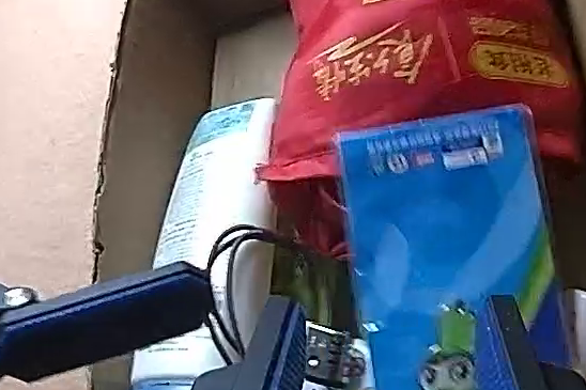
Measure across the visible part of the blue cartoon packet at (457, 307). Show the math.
True span ≈ 5.5 cm
Edges: (361, 324), (561, 289)
Span in the image = √((561 − 361)² + (324 − 289)²) = 203 px
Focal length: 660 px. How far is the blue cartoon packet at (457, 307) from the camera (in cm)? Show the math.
Depth = focal length × true span / span in the image = 660 × 5.5 / 203 = 17.9 cm
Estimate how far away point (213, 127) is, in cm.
24.5
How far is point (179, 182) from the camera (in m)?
0.237
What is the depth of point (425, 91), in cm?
19.8
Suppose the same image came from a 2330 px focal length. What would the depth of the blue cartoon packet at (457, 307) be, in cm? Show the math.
Depth = focal length × true span / span in the image = 2330 × 5.5 / 203 = 63.1 cm
